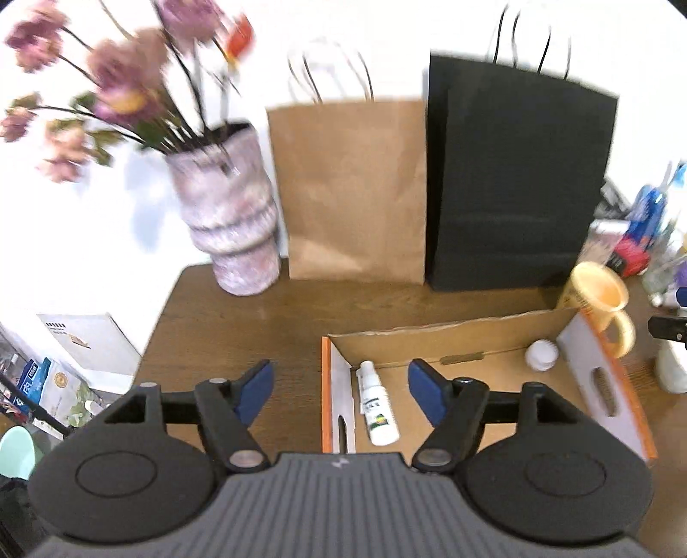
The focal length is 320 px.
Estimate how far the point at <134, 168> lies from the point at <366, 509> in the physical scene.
about 59.4cm
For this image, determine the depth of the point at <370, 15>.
about 29.9cm
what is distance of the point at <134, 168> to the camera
about 44.6cm
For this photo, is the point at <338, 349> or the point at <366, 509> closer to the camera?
the point at <366, 509>
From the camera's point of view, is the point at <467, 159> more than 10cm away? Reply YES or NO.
YES
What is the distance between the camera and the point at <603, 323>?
about 32.5cm
